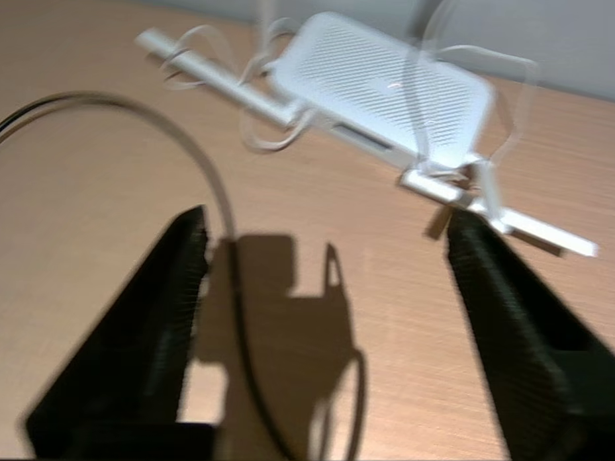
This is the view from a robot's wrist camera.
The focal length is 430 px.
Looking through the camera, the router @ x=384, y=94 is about 16 inches away.
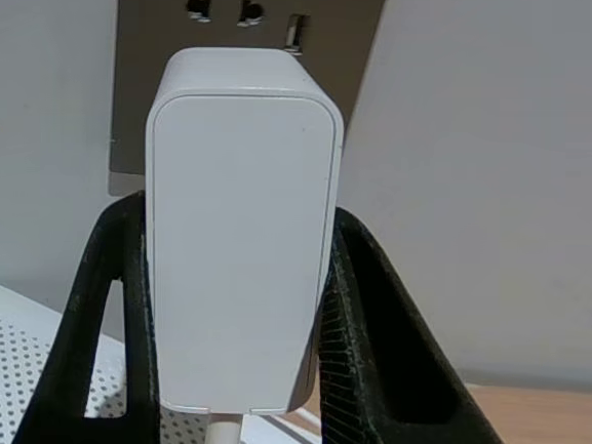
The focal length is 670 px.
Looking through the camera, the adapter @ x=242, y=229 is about 4 inches away.
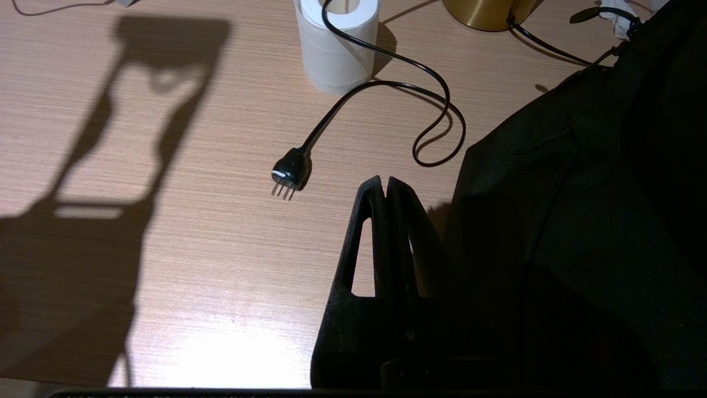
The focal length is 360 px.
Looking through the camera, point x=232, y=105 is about 16 inches away.
